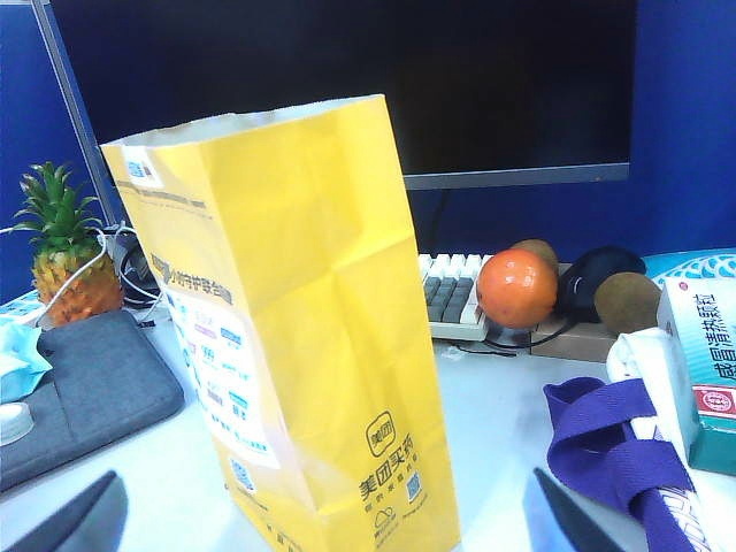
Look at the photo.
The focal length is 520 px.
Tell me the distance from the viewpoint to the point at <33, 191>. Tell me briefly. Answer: Depth: 26.3 inches.
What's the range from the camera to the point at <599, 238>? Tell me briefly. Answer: The camera is 24.5 inches from the point at <599, 238>.
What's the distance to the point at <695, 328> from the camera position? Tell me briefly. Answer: Around 13.5 inches.
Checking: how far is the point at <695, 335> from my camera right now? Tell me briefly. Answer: Approximately 13.3 inches.
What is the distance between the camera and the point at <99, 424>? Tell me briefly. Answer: I'd estimate 19.0 inches.
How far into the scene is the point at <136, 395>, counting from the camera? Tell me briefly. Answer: 20.3 inches, roughly.
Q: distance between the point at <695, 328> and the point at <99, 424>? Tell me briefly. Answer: roughly 19.4 inches
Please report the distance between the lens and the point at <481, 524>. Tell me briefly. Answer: Around 14.0 inches.
